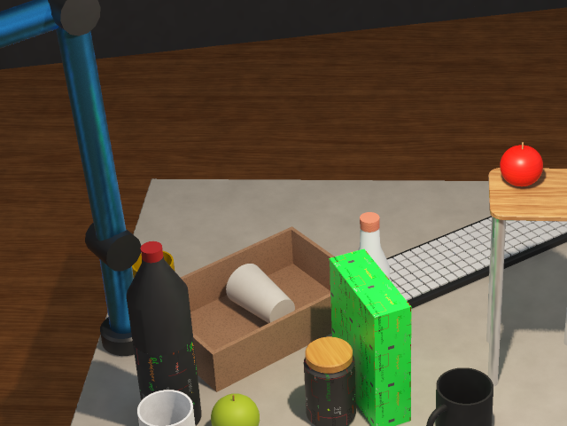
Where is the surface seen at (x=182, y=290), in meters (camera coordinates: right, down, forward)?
(-0.142, 0.109, 1.855)

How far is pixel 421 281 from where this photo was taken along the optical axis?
222.6cm

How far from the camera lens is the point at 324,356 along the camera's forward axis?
1.90 m

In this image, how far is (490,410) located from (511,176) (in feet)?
1.11

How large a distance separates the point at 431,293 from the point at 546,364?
23.9cm

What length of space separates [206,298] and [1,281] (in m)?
1.28

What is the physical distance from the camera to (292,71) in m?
4.24

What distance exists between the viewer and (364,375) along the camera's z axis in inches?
75.98

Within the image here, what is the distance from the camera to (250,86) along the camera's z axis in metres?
4.17

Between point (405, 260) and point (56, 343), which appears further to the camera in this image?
point (56, 343)

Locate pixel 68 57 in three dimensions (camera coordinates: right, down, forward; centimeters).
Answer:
(-30.0, -21.7, 183.8)

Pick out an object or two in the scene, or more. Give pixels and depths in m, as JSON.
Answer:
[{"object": "bottle", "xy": [162, 328], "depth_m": 1.849}, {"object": "box", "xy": [373, 335], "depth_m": 1.850}]

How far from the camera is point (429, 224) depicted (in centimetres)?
239.3

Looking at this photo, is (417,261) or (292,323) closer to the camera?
(292,323)

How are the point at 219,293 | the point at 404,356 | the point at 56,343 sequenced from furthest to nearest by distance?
the point at 56,343 > the point at 219,293 > the point at 404,356

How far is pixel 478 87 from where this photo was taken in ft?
13.42

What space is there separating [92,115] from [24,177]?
6.356ft

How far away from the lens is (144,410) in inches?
74.13
